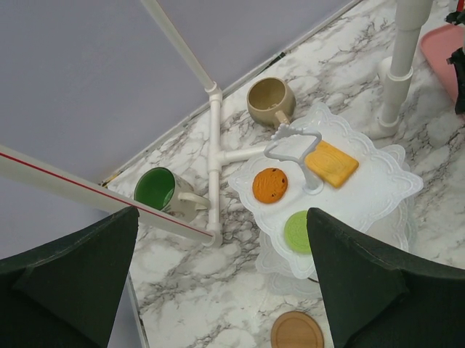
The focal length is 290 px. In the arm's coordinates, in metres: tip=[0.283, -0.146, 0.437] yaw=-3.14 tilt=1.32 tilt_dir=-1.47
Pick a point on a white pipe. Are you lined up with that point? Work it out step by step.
White pipe: at (18, 167)
Going straight down, the gripper lands at: (287, 258)
Offset right in the image ≈ -0.183 m
Offset up in the image ≈ 0.060 m
Image right, in the arm's axes = (cos(yaw), sin(yaw)) = (cos(-3.14), sin(-3.14)) = (-1.000, -0.002)
Image up, in the arm's axes = (-sin(yaw), cos(yaw)) = (0.002, -1.000)
Move = offset right × image right + offset up × image up = -0.183 × (-1.000, -0.002) + 0.060 × (0.002, -1.000) = (0.183, -0.060) m
New position = tip + move = (0.283, -0.146) + (0.183, -0.060) = (0.466, -0.206) m
Length of the move = √(0.183² + (-0.060)²) = 0.193 m
Lined up (within 0.02 m)? 0.193 ≥ 0.02, so no
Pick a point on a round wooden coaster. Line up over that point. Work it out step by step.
Round wooden coaster: at (294, 330)
Going straight down, the gripper lands at: (287, 258)
Offset right in the image ≈ -0.049 m (measured parallel to the ground, though from here the point appears right of the landing spot)
Offset up in the image ≈ -0.081 m
Image right, in the arm's axes = (cos(yaw), sin(yaw)) = (cos(-3.14), sin(-3.14)) = (-1.000, -0.002)
Image up, in the arm's axes = (-sin(yaw), cos(yaw)) = (0.002, -1.000)
Move = offset right × image right + offset up × image up = -0.049 × (-1.000, -0.002) + (-0.081) × (0.002, -1.000) = (0.049, 0.081) m
New position = tip + move = (0.283, -0.146) + (0.049, 0.081) = (0.332, -0.065) m
Length of the move = √(0.049² + 0.081²) = 0.095 m
Already lined up (within 0.02 m)? 0.095 ≥ 0.02, so no
